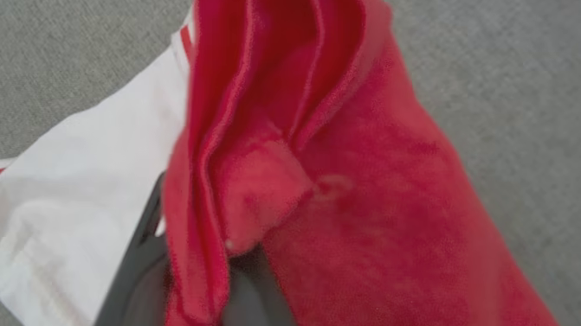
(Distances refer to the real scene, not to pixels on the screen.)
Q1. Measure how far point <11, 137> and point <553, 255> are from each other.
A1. 20.8 cm

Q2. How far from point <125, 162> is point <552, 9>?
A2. 16.0 cm

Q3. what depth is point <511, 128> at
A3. 16.0 cm

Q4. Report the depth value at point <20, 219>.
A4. 14.6 cm

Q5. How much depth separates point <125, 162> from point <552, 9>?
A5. 2.4 cm

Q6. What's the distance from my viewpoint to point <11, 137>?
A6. 16.6 cm

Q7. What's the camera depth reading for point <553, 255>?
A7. 15.2 cm

